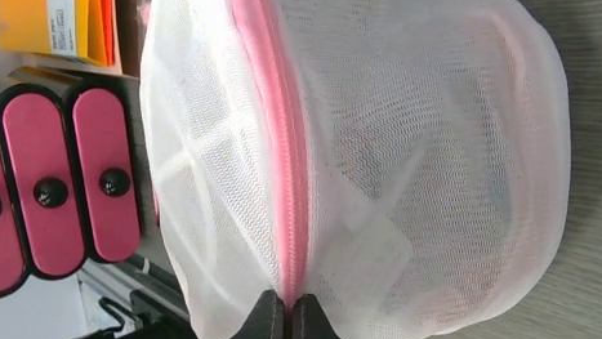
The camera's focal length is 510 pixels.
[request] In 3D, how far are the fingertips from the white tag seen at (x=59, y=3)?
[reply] 436 mm.
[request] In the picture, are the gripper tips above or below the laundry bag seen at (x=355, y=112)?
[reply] Below.
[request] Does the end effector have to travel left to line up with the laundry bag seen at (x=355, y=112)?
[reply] No.
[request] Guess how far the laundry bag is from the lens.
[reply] 146 mm.
